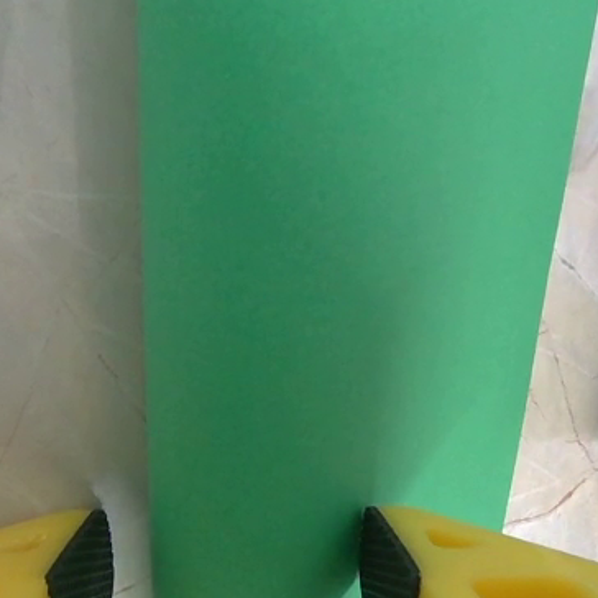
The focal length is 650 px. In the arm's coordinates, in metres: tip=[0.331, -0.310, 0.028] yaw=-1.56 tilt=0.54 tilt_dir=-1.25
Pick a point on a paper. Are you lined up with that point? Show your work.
Paper: at (352, 225)
Spot straight below the gripper: (218, 522)
Offset right in the picture: about 0.022 m
Offset up in the picture: about 0.043 m
Picture right, in the arm's axes = (cos(yaw), sin(yaw)) = (cos(-1.56), sin(-1.56)) = (0.011, -1.000)
Picture up, in the arm's axes = (-sin(yaw), cos(yaw)) = (1.000, 0.011)
Move = offset right * picture right + offset up * picture up = 0.022 * (0.011, -1.000) + 0.043 * (1.000, 0.011) = (0.043, -0.022) m
Goal = tip + move = (0.331, -0.310) + (0.043, -0.022) = (0.374, -0.332) m
Distance to move = sqrt(0.043^2 + (-0.022)^2) = 0.048 m
Lined up (within 0.02 m)? 0.048 >= 0.02, so no
